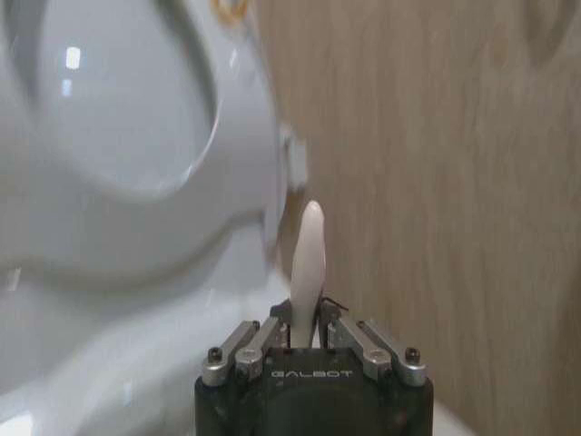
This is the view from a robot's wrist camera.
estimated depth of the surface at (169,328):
33 centimeters
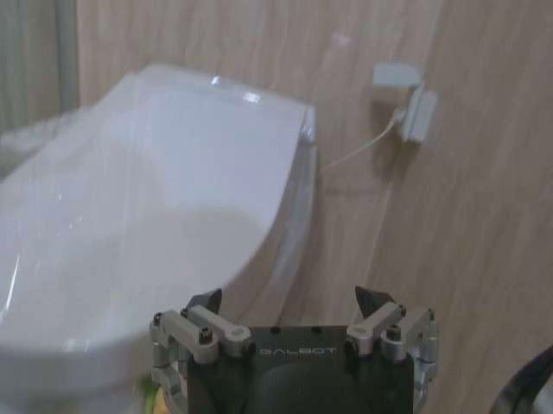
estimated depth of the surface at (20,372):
23 centimeters
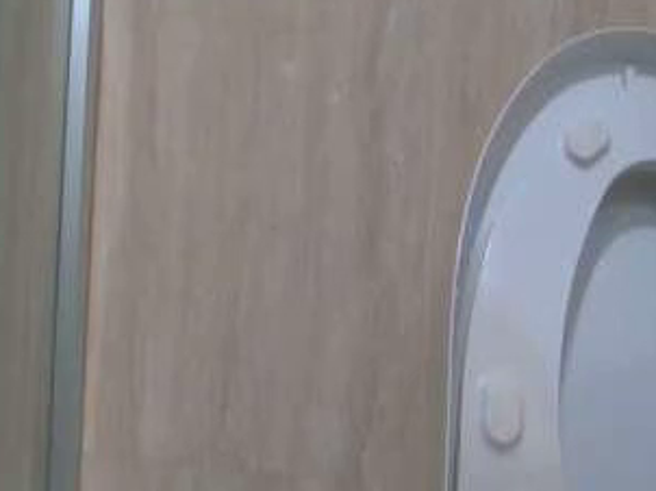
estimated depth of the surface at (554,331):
60 centimeters
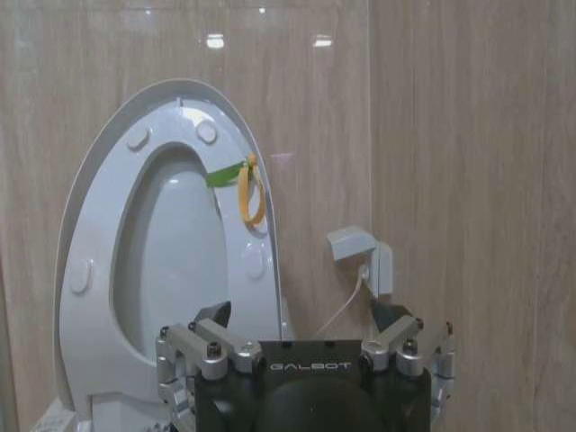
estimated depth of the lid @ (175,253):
57 centimeters
